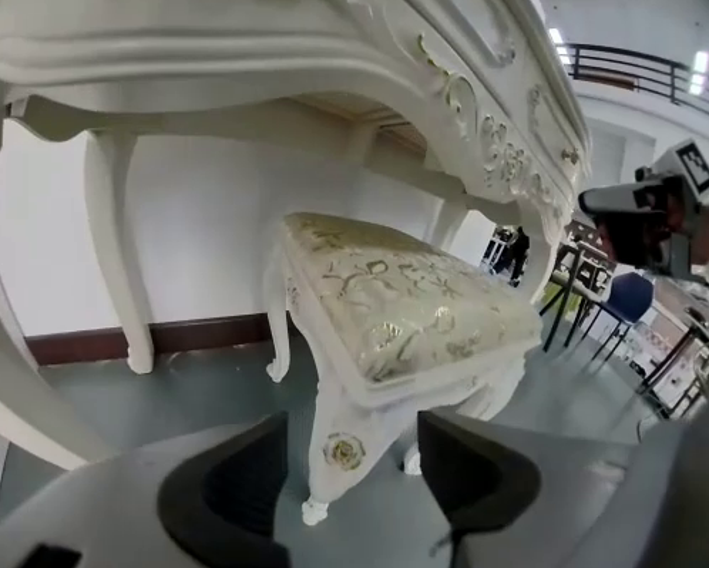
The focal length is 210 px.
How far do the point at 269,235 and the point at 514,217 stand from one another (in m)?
0.67

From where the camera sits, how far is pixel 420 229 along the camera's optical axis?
75.1 cm

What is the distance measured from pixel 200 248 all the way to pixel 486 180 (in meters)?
0.55

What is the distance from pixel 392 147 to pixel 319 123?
0.18m

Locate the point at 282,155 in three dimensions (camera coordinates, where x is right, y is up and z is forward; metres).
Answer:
(-0.152, 0.280, 0.425)

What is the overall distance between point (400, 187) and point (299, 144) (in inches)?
12.64

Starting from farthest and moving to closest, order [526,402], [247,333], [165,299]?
[526,402] > [247,333] > [165,299]

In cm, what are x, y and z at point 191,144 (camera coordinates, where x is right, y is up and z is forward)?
(-31.2, 28.2, 32.8)

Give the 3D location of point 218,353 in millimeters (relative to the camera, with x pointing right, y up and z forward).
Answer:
(-404, -199, 550)

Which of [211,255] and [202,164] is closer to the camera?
[202,164]

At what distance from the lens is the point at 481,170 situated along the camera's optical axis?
18.5 centimetres

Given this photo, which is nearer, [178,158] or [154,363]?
[178,158]

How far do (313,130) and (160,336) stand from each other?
643 millimetres

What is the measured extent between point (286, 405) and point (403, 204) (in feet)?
2.21

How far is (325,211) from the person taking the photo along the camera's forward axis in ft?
1.80

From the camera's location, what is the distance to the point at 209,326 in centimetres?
53.2

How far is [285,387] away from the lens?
1.731ft

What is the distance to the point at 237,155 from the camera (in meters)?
0.39

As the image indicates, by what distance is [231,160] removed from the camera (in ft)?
1.26

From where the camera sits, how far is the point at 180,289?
45.4 centimetres

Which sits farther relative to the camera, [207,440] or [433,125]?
[433,125]

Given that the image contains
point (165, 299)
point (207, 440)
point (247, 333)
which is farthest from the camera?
point (247, 333)

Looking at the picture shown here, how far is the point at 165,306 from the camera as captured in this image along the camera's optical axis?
44.8 cm
